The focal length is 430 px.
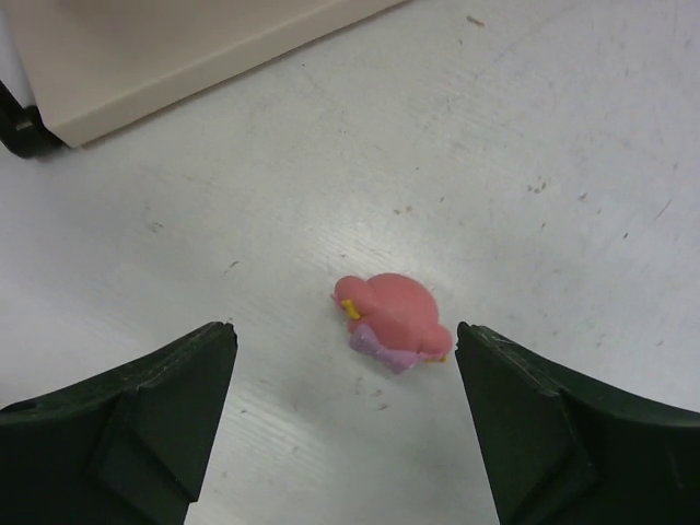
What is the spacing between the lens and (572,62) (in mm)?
256

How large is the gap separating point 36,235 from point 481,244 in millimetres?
258

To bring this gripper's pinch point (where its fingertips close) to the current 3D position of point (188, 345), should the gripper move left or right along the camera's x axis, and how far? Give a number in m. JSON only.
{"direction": "left", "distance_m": 0.040}

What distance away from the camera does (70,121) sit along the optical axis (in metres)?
0.23

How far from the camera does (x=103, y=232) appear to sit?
24.9 centimetres

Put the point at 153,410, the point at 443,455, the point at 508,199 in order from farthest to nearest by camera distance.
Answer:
the point at 508,199 > the point at 443,455 > the point at 153,410

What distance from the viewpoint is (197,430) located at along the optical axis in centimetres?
11.5

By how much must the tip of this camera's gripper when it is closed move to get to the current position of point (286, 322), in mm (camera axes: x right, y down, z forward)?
(-31, 15, 87)

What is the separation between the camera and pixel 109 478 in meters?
0.07

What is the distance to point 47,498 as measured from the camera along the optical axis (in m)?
0.06

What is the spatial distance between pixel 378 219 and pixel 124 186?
152mm

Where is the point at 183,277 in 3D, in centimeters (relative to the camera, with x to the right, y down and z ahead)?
(-9.3, 0.9, 24.3)

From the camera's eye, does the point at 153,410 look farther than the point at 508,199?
No

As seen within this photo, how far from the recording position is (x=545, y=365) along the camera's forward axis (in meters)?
0.10

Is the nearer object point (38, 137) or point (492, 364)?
point (492, 364)

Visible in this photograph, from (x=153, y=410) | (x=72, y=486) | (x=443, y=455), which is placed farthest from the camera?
(x=443, y=455)

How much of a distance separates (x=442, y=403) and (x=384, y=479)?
0.05 m

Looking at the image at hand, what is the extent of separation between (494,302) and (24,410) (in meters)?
0.21

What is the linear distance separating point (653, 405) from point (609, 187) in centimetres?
20.2

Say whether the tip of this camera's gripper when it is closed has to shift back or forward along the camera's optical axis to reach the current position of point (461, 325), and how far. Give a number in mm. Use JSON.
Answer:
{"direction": "forward", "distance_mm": 70}

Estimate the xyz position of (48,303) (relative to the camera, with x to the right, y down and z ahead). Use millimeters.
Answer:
(-171, 24, 243)

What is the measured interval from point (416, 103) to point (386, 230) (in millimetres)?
80

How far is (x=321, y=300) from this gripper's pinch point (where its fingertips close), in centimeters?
9.0

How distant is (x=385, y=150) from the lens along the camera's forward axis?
9.88 inches

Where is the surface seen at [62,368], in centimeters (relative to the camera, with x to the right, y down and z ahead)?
(-15.8, 6.0, 23.7)

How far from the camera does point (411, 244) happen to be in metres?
0.24

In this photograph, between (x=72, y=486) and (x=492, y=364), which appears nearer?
(x=72, y=486)
